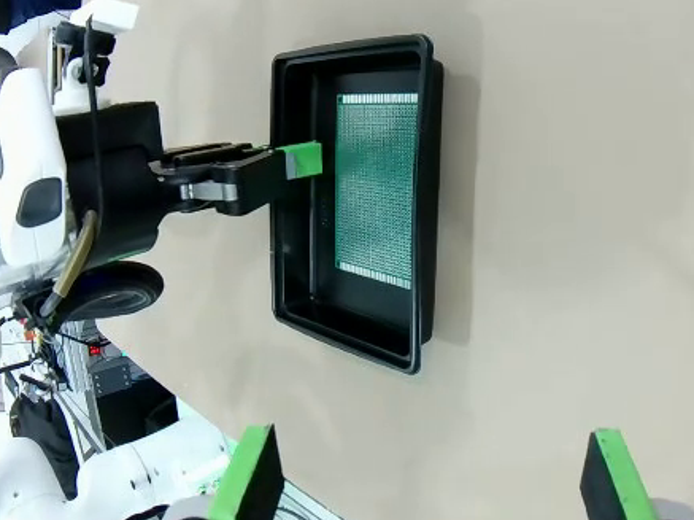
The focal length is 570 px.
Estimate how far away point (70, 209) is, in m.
0.244
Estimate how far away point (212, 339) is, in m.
0.553
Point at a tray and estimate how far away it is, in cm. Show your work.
Location: (353, 325)
Endpoints: (346, 346), (359, 41)
Size in pixels = √((359 − 346)² + (346 − 41)²) = 305 px
Actual size ≈ 18.9 cm
Distance = focal length × actual size / size in pixels = 570 × 18.9 / 305 = 35.3 cm
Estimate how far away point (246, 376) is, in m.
0.519
